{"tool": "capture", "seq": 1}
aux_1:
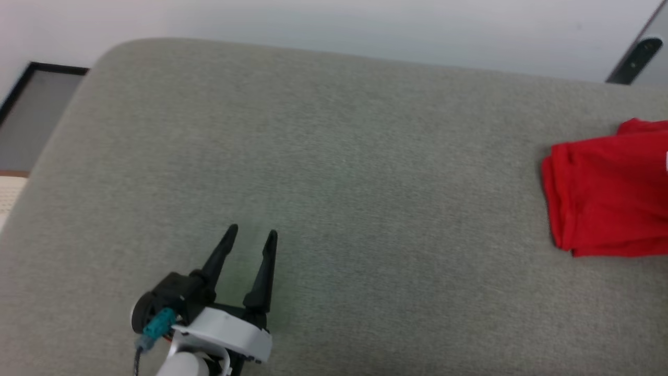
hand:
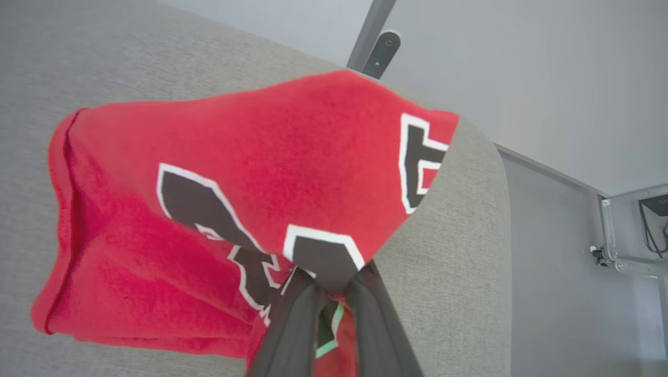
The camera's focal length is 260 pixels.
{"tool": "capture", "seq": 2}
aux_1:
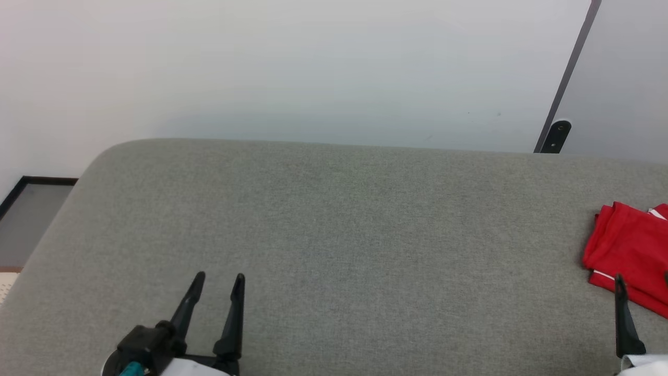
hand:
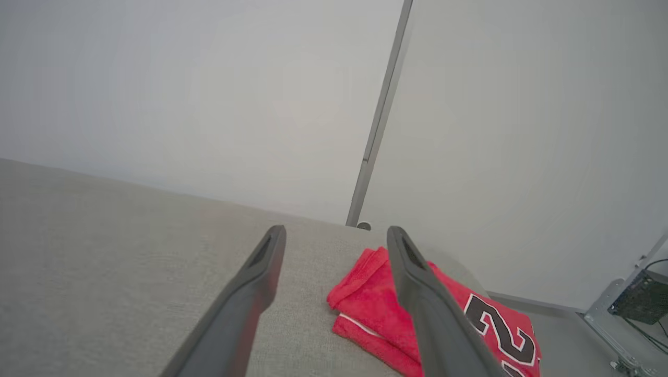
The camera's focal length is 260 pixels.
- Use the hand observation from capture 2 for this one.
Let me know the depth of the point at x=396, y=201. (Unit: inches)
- 28.3 inches.
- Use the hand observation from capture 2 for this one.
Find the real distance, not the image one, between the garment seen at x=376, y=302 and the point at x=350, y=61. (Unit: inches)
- 19.0 inches.
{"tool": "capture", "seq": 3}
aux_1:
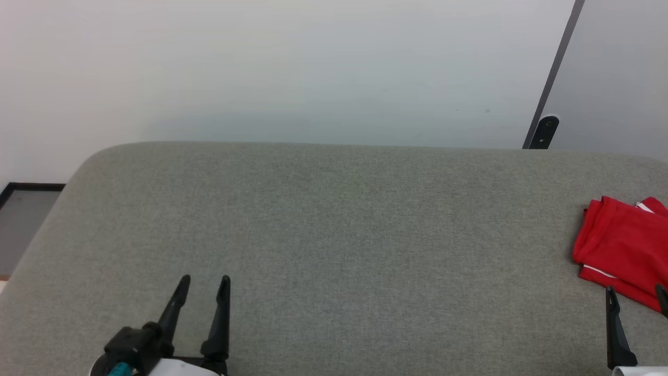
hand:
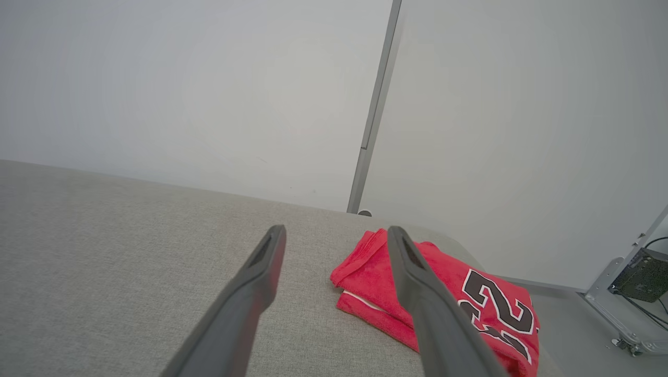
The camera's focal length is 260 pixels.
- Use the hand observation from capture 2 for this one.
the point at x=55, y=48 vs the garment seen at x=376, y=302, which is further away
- The point at x=55, y=48.
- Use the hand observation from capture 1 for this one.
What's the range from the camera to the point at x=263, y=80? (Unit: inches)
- 10.1 inches.
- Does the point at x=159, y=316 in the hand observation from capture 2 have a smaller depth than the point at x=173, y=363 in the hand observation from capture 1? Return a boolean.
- False
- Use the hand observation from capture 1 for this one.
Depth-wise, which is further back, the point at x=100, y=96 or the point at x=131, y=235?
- The point at x=100, y=96.
